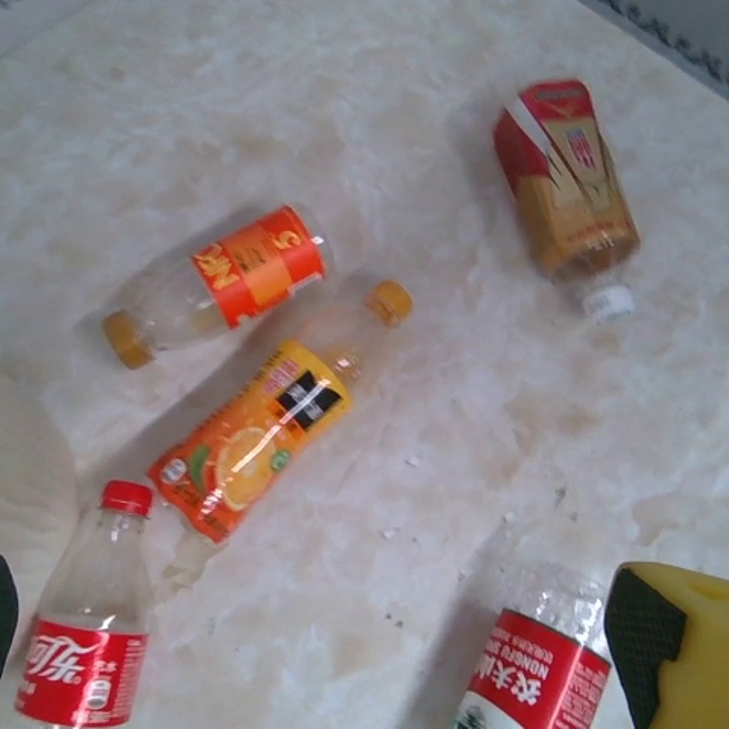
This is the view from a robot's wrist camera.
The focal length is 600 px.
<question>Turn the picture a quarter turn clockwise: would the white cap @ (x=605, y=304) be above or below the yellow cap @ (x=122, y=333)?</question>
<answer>Below</answer>
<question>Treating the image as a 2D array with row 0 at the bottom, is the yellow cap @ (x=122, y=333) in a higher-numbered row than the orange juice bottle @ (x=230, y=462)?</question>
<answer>Yes</answer>
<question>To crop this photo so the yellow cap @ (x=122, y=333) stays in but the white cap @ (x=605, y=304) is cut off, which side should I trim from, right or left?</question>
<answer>Right</answer>
